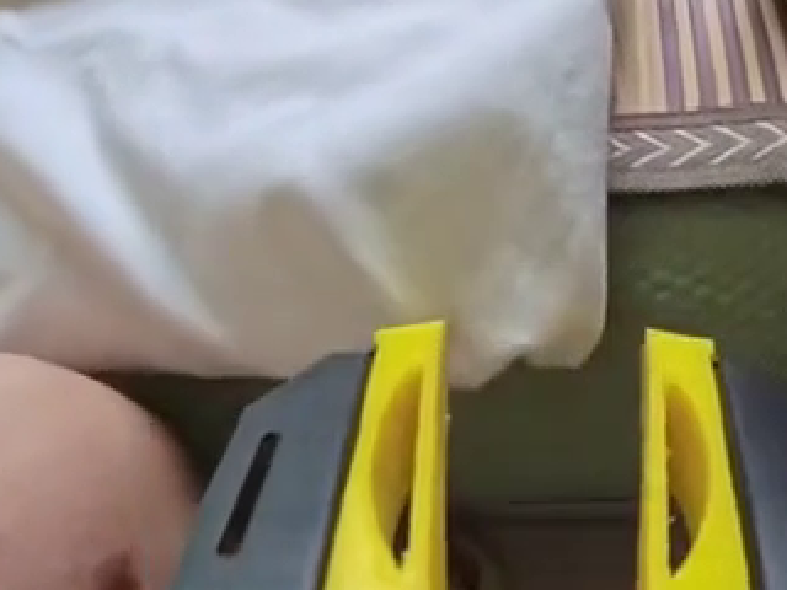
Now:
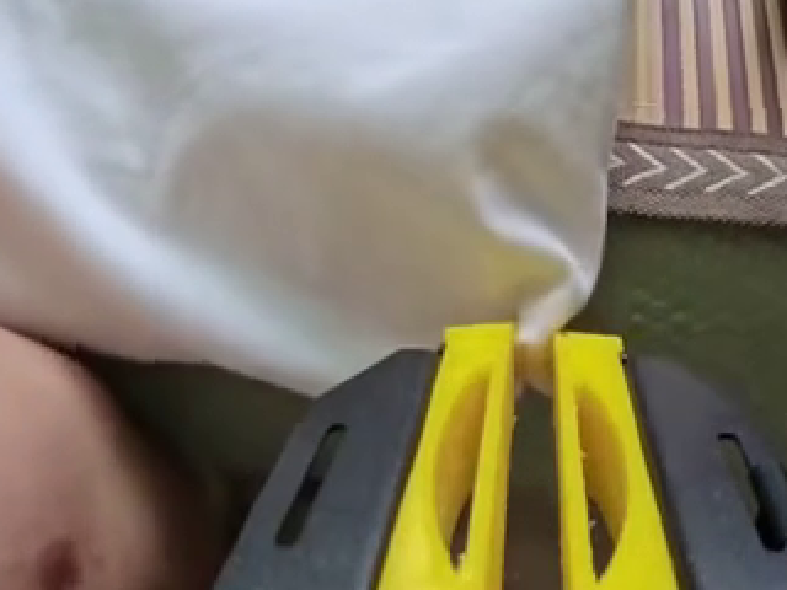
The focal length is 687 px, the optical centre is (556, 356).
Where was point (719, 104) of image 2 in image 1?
[718, 84]
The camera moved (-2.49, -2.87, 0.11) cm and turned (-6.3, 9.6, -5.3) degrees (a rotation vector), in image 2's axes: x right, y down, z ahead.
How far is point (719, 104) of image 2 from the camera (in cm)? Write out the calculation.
Same point in image 1: (718, 84)
Lens distortion: too large to triangulate
Estimated depth ≈ 20.9 cm
